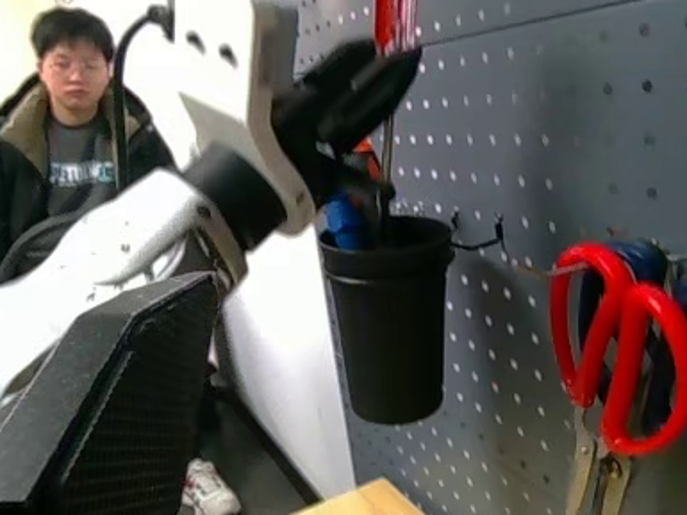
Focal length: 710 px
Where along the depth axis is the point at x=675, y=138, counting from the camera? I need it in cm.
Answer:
Somewhere near 29.6 cm.
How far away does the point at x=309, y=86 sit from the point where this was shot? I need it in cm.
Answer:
The camera is 33.7 cm from the point at x=309, y=86.
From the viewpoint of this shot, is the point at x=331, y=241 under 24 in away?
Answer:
yep
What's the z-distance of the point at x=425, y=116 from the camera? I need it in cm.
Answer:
That's 48.2 cm.
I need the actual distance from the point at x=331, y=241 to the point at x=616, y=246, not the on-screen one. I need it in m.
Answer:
Around 0.182 m.
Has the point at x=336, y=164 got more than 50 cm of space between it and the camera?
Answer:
nope
